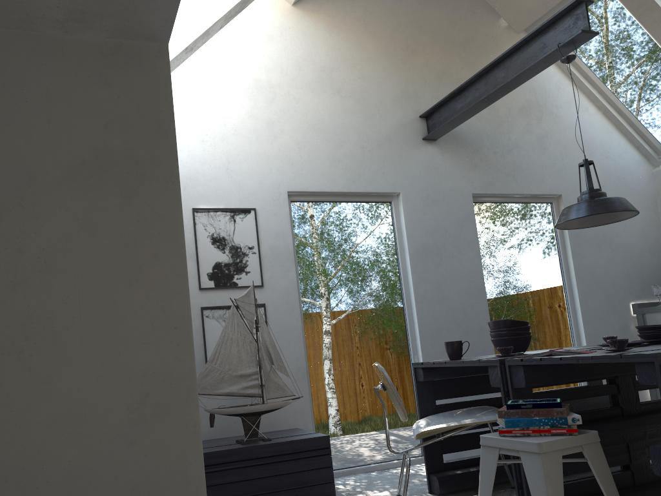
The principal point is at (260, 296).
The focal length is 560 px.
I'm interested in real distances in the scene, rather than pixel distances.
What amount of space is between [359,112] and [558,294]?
7.83 ft

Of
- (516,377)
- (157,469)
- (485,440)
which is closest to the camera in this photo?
(157,469)

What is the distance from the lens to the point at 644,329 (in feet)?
9.78

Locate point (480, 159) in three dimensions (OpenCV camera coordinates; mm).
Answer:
(1900, -1170, 4847)

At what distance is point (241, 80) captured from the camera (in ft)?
13.9

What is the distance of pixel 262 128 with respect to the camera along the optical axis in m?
4.25

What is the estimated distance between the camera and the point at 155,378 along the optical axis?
6.52 feet

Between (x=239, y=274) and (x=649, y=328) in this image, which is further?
(x=239, y=274)

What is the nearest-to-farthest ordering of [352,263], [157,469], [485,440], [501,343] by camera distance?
[157,469]
[485,440]
[501,343]
[352,263]

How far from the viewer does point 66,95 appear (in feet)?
6.65

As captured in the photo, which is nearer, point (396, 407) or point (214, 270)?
point (396, 407)

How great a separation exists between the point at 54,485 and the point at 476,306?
375 centimetres

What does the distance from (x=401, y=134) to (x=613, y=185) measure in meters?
2.27

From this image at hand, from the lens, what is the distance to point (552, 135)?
5144mm

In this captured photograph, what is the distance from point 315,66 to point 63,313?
3352mm

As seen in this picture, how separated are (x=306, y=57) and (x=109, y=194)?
118 inches

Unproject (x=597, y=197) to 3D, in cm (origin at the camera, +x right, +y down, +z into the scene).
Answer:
(192, -56, 321)

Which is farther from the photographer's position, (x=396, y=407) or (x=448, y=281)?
(x=448, y=281)

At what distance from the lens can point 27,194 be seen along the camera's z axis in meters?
1.94

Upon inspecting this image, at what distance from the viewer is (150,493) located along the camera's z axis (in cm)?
193

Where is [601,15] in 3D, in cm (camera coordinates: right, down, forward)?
(292, -239, 480)

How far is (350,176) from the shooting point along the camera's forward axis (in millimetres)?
4424

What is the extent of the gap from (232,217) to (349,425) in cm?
176
